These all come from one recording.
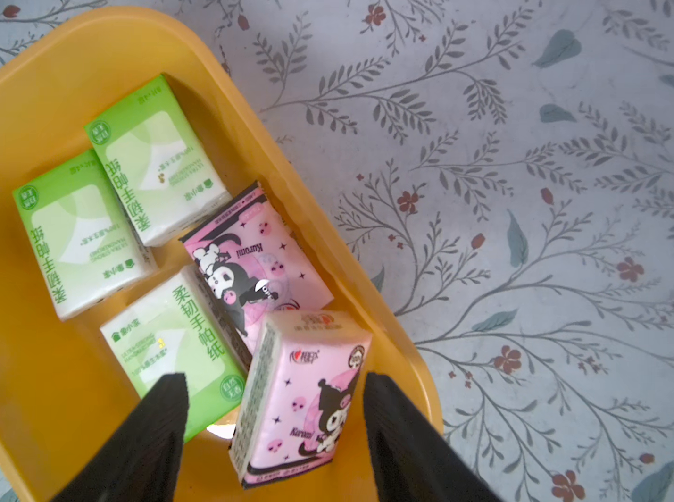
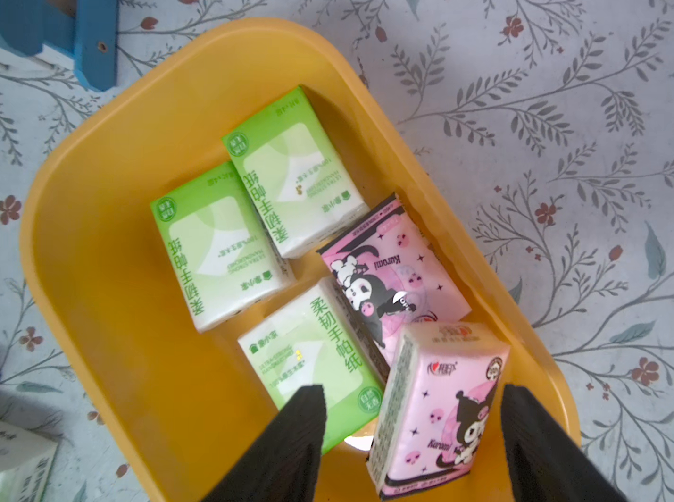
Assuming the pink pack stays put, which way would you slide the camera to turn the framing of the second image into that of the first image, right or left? right
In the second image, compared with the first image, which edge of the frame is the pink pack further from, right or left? left
